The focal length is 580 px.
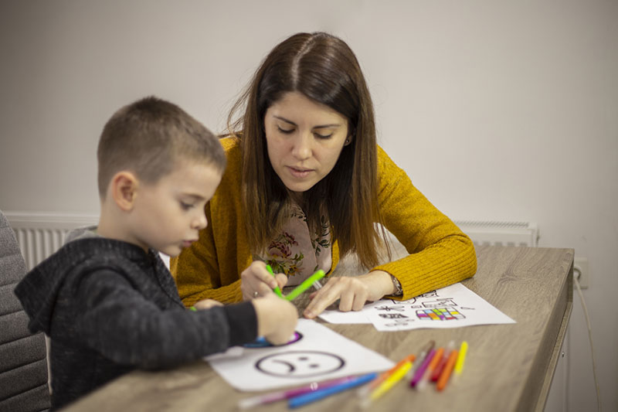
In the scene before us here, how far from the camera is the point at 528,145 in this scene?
6.85ft

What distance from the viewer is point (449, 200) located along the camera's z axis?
2221mm

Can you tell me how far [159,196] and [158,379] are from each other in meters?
0.23

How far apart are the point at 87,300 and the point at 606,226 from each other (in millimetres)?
1885

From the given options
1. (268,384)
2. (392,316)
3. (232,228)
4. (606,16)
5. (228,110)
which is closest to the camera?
(268,384)

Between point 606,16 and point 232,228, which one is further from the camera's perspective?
point 606,16

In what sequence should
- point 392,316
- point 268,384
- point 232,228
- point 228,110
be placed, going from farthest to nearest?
point 228,110 > point 232,228 > point 392,316 > point 268,384

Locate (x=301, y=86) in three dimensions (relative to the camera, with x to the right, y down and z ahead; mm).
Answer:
(-13, -217, 1066)

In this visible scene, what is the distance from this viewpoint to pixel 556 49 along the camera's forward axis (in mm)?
2016

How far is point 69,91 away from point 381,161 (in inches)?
73.1

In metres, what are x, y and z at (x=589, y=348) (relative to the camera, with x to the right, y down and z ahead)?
(1.02, 0.52, 2.12)

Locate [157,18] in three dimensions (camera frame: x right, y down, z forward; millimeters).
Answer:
(-649, -799, 2498)

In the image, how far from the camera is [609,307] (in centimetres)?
208

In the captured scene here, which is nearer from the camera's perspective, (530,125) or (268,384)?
(268,384)

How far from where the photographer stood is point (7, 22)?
2689 mm

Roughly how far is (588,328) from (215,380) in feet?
6.00

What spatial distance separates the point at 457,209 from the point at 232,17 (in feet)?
3.89

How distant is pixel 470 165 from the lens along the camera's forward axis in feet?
7.11

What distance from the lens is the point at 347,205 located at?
127 centimetres

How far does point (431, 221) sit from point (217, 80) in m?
1.40

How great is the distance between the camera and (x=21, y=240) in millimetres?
2721

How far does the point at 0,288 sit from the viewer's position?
43.8 inches

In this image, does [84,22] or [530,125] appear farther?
[84,22]
